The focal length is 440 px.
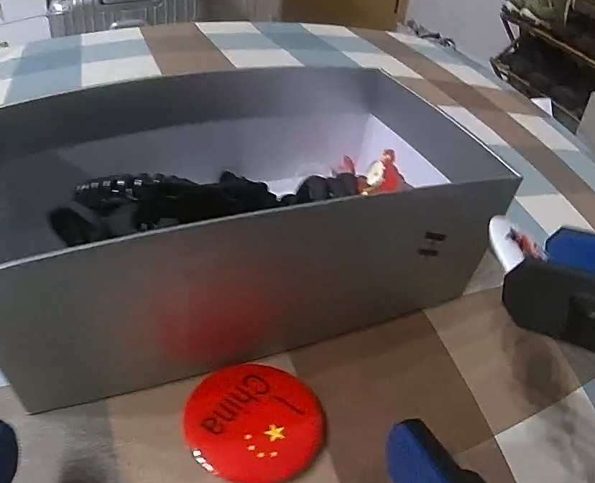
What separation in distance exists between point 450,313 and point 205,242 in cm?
12.3

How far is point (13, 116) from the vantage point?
0.457 ft

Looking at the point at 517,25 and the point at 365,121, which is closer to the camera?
the point at 365,121

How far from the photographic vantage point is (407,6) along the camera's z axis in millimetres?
2155

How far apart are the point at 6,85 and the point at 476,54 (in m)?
2.017

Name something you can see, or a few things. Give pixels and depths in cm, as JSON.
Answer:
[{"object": "glossy red round badge", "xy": [254, 425], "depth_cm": 12.3}]

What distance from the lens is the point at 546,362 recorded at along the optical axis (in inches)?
6.79

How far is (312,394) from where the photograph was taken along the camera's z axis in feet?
0.452

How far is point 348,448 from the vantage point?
0.130m

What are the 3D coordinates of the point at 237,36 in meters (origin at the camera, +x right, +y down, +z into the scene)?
(-0.053, -0.220, 0.434)

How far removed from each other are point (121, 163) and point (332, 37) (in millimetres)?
382

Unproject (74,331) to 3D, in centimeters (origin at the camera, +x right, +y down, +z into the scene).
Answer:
(-5.6, 2.2, 10.0)

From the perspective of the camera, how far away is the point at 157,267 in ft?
0.326

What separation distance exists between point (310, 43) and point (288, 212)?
398 millimetres

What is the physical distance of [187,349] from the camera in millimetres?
125

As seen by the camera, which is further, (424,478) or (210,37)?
(210,37)

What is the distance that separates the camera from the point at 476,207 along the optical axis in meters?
0.147

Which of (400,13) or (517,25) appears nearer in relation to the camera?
(517,25)
